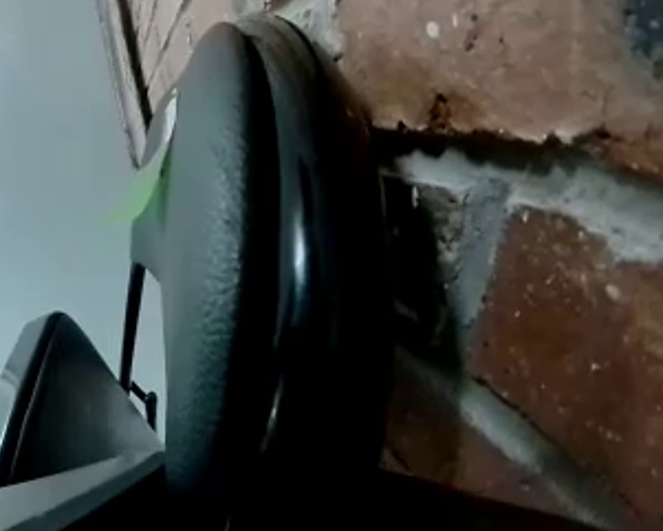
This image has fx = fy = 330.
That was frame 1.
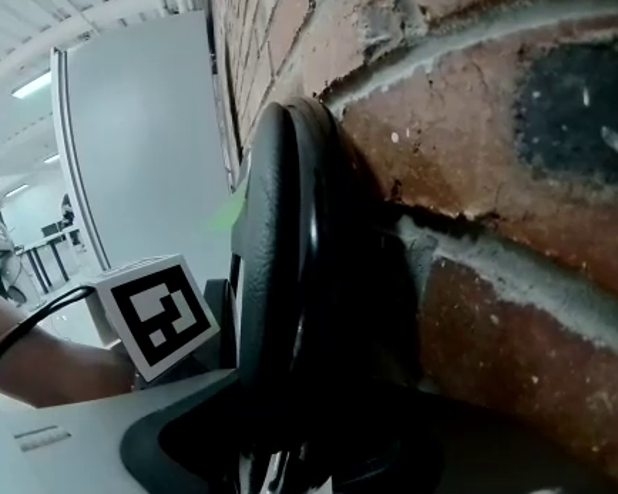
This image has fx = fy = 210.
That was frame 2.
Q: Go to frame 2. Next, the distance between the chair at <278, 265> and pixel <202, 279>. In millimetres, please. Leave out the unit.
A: 751
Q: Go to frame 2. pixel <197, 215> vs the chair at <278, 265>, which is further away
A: pixel <197, 215>
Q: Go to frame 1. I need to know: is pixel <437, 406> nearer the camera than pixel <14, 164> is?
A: yep
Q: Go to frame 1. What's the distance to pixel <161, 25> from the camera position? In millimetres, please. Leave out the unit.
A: 307
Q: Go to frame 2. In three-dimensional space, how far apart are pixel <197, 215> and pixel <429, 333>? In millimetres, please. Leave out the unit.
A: 717
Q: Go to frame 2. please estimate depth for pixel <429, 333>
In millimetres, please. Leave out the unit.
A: 71
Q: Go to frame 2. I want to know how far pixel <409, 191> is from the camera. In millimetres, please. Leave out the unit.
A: 71
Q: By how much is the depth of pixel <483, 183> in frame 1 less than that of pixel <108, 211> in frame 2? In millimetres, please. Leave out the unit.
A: 451
